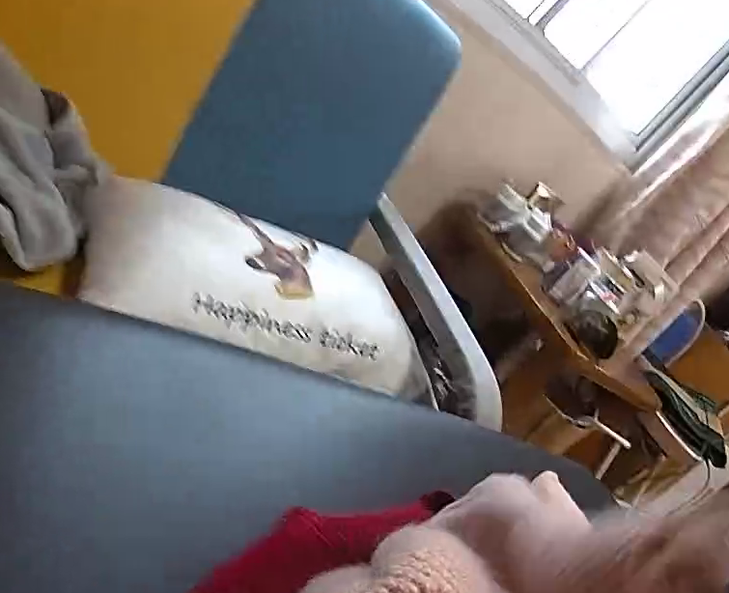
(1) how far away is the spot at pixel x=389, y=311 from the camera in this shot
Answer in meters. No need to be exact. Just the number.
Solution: 0.87
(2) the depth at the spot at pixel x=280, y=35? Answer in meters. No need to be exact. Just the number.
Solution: 0.83
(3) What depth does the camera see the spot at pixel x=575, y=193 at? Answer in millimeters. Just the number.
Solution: 1615
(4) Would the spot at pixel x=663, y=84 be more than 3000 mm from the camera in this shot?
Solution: No.
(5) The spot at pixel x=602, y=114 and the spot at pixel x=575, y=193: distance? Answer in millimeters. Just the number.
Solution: 248
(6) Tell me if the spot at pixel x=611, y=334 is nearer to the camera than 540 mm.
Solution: No.
